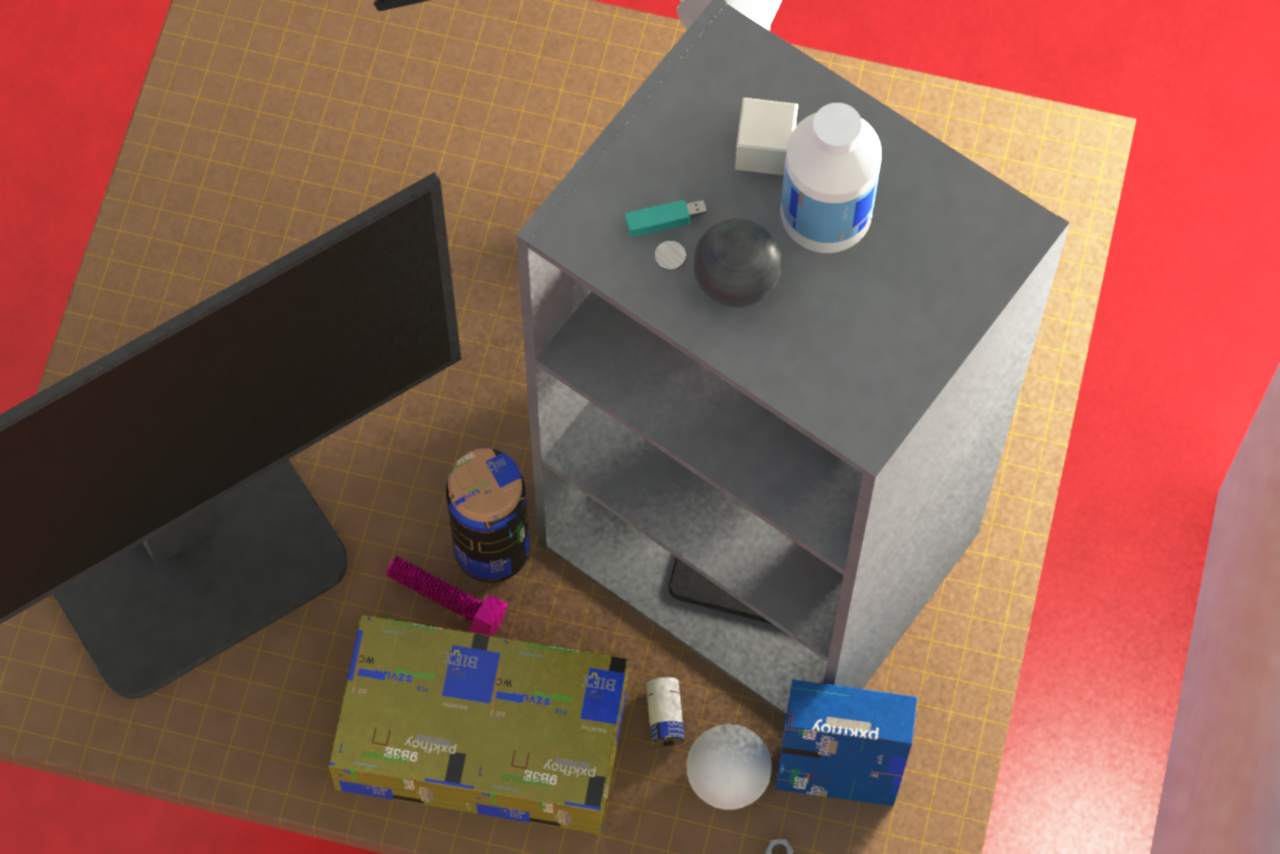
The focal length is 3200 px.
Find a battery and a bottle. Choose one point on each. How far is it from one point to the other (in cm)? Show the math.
Battery: at (665, 712), depth ~ 253.6 cm
Bottle: at (830, 179), depth ~ 199.0 cm
Gap in the image plane ~ 39.2 cm
Depth gap = 253.6 - 199.0 = 54.6 cm
Straight-line distance = sqrt(gap in the image plane**2 + depth gap**2) = sqrt(39.2**2 + 54.6**2) = 67.2 cm
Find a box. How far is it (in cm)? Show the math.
Position in the image: (845, 742)
Edge pixels: (783, 734), (909, 752)
Size in pixels = sqrt((909 - 783)**2 + (752 - 734)**2) = 127 px
True size ~ 9.6 cm
Depth = focal length * true size / size in pixels = 3200 * 9.6 / 127 = 241.9 cm
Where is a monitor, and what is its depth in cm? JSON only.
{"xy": [206, 444], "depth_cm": 243.0}
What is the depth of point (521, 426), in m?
2.66
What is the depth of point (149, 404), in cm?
231.4
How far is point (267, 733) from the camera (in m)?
2.56
